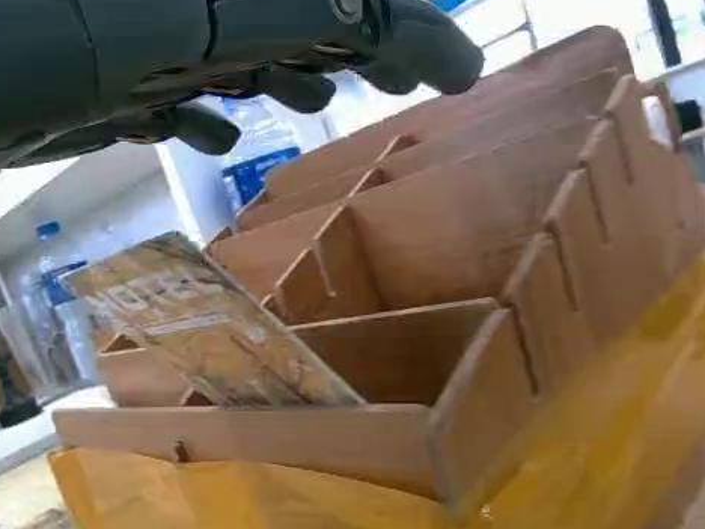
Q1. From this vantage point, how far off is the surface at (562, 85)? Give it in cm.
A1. About 22.1 centimeters

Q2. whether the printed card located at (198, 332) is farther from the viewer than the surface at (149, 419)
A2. No

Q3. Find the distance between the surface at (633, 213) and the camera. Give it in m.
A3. About 0.175 meters

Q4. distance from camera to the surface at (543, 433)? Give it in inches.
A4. About 5.2 inches

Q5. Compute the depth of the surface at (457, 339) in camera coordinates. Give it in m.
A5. About 0.137 meters

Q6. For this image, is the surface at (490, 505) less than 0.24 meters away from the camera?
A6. Yes

